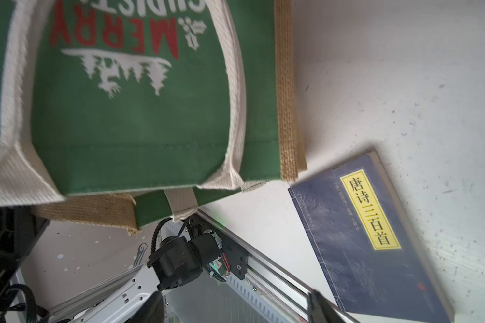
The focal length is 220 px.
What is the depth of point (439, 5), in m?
0.197
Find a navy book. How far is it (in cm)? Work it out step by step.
Pixel: (379, 275)
Edge pixels: (326, 277), (415, 234)
Apparent size = √((415 − 326)² + (277 − 234)²) = 99 px
Actual size ≈ 13.2 cm
Distance from the camera = focal length × actual size ÷ apparent size = 220 × 13.2 ÷ 99 = 29.3 cm
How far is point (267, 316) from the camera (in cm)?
45.5
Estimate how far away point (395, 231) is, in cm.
24.5
